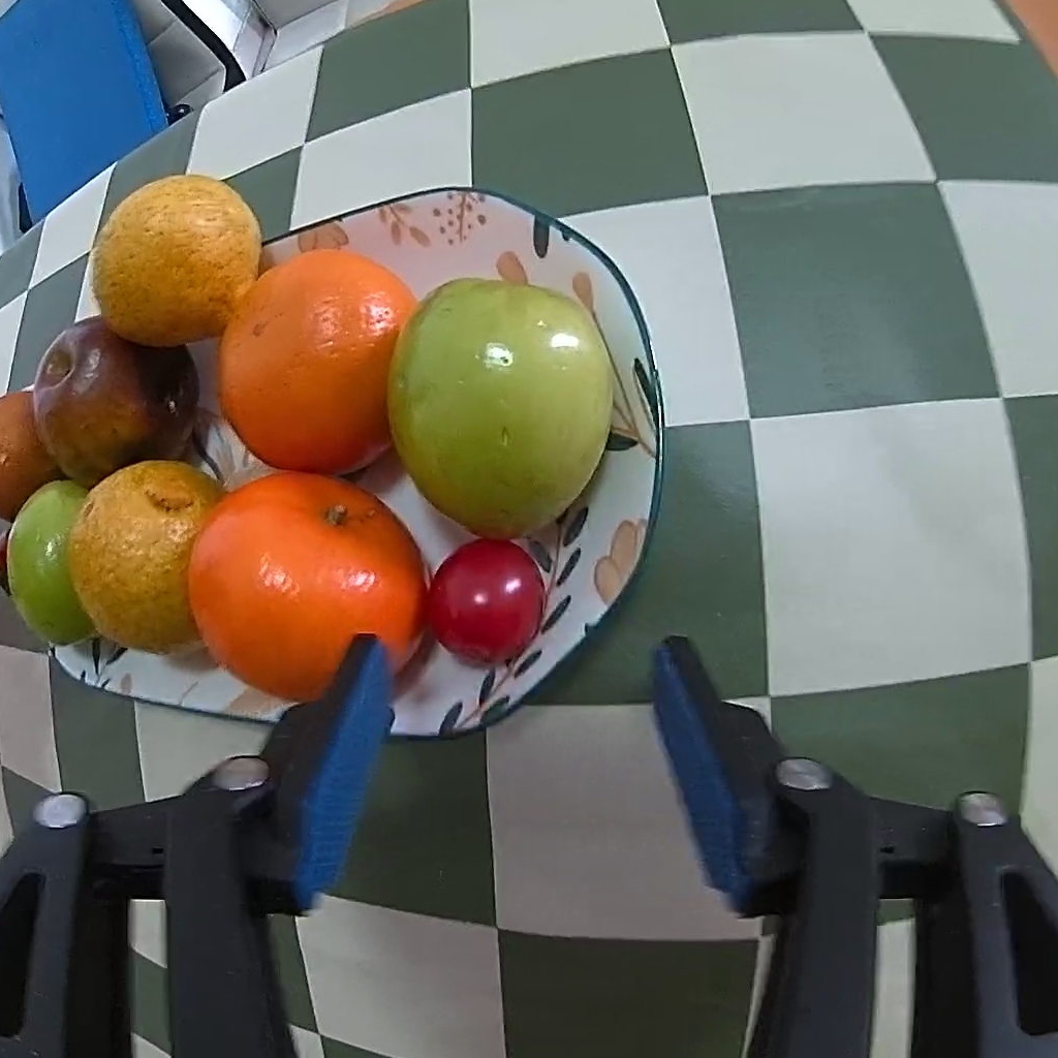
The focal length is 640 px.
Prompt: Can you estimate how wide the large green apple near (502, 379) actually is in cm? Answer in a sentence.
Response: It measures about 5 centimeters.

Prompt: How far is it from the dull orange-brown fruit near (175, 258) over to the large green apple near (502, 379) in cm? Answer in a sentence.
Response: That's roughly 11 centimeters.

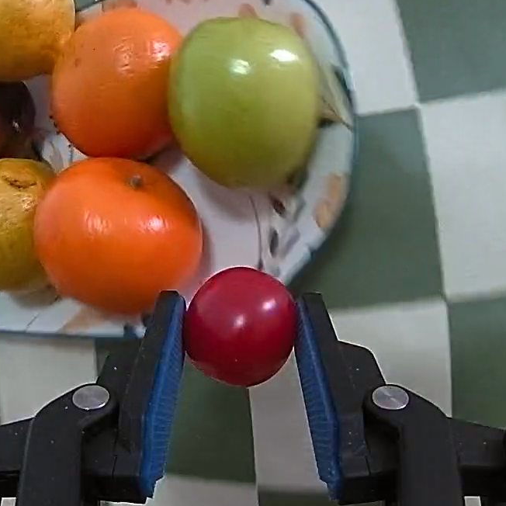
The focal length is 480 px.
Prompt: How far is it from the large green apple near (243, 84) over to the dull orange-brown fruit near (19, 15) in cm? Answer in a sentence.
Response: That's roughly 11 centimeters.

